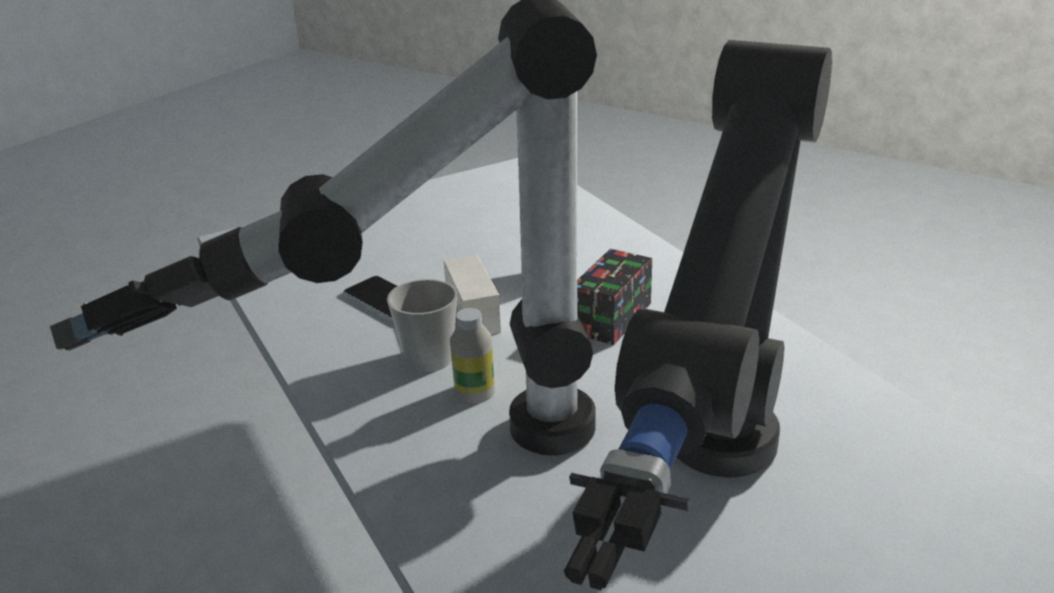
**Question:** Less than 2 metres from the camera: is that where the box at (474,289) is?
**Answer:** yep

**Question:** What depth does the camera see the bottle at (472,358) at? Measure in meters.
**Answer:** 1.16 metres

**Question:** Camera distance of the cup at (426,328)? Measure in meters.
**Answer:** 1.22 metres

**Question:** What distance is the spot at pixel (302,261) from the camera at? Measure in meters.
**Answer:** 0.90 metres

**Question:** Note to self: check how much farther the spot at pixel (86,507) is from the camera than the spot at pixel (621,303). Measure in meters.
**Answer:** 0.75 metres

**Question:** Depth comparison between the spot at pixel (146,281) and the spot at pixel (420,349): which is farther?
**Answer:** the spot at pixel (420,349)

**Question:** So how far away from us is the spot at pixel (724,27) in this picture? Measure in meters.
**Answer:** 3.66 metres

